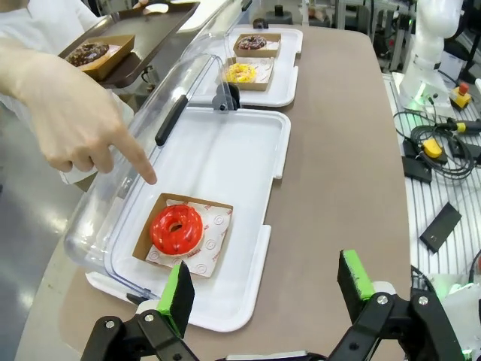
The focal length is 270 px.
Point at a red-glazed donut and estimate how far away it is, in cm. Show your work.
Location: (176, 229)
Opposite edges: (149, 230), (202, 230)
Apparent span = 202 - 149 = 53 px
Physical span ≈ 9.0 cm
Distance = focal length * physical span / apparent span = 270 * 9.0 / 53 = 45.8 cm
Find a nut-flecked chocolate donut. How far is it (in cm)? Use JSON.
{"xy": [252, 41], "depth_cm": 79.2}
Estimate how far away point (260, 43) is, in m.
0.785
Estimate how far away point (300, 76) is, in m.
0.737
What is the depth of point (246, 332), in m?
0.367
